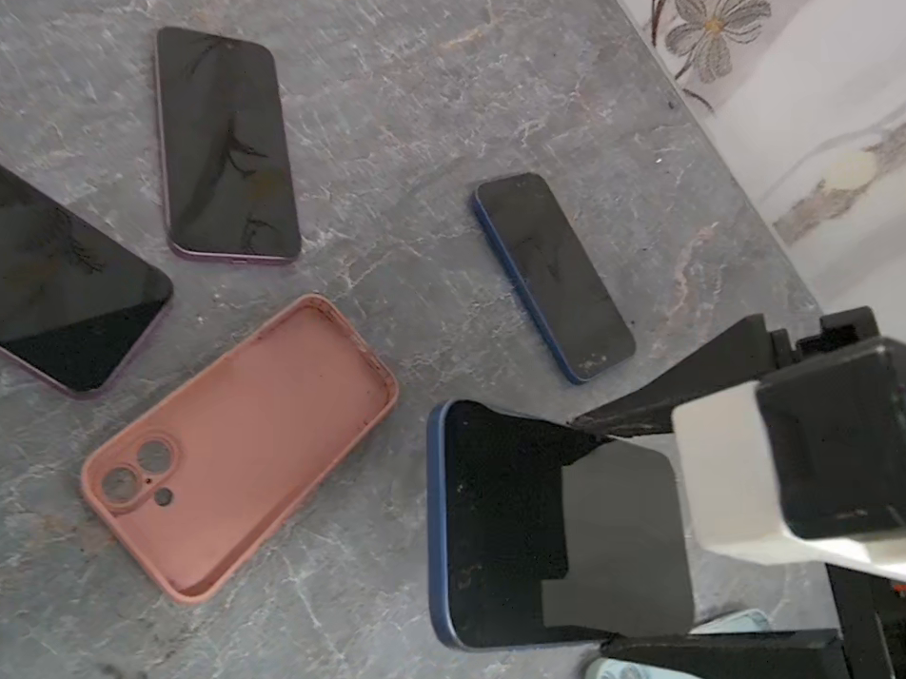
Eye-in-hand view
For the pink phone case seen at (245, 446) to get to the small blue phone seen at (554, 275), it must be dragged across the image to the right.
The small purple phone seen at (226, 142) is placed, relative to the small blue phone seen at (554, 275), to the left in this shot.
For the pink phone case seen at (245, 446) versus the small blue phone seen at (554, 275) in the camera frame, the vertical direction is down.
